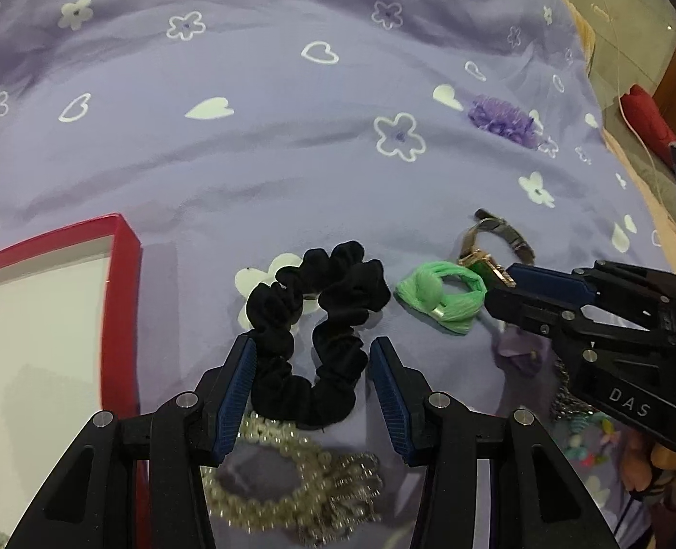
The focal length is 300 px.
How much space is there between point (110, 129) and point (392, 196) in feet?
0.716

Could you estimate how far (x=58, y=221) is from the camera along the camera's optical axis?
0.137 m

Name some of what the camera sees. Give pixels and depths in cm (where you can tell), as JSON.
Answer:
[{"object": "black scrunchie", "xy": [322, 332], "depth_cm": 12.3}, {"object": "green hair tie", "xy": [442, 296]}, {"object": "purple bedspread", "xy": [230, 168], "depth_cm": 16.6}, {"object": "pearl bracelet", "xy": [278, 482]}, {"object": "open red box", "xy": [37, 337]}]

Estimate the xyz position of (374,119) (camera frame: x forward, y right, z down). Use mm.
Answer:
(198, 29, -114)

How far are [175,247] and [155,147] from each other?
83 millimetres

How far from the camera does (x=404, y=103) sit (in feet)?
0.782

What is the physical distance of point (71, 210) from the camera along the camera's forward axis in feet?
0.459

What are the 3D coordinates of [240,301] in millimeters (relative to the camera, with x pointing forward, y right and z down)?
(139, -47, 13)

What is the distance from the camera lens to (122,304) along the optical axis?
0.111m

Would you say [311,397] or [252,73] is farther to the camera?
[252,73]

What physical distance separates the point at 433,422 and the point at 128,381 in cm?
12.1

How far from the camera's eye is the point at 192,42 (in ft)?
0.666

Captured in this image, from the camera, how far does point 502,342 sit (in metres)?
0.150

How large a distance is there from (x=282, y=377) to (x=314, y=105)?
19.2 centimetres

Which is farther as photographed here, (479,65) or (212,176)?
(479,65)

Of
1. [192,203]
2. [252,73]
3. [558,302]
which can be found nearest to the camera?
[558,302]

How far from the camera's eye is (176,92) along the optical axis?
18.2cm

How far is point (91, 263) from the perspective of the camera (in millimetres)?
132
